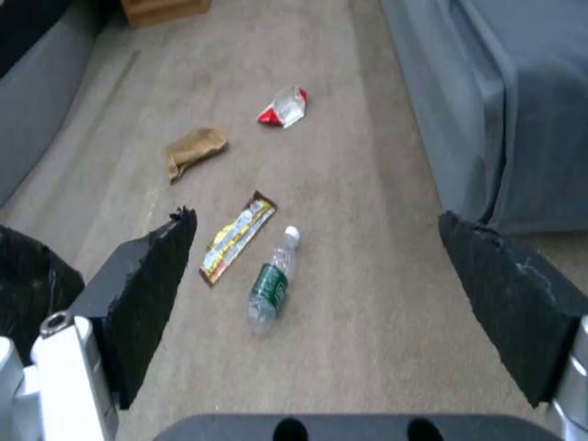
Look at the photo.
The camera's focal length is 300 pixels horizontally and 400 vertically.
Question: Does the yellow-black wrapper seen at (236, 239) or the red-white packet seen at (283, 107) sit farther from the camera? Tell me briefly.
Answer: The red-white packet, by depth.

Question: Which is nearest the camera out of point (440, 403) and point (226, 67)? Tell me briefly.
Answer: Point (440, 403), it seems.

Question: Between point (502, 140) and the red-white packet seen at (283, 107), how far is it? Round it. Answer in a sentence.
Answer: I'd say 61 centimeters.

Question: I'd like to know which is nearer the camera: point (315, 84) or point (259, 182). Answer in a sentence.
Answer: That would be point (259, 182).

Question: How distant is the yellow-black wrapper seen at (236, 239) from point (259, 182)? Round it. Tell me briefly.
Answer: approx 15 centimeters

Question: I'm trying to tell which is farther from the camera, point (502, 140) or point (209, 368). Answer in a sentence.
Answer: It's point (209, 368).

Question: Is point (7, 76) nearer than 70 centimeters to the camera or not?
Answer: no

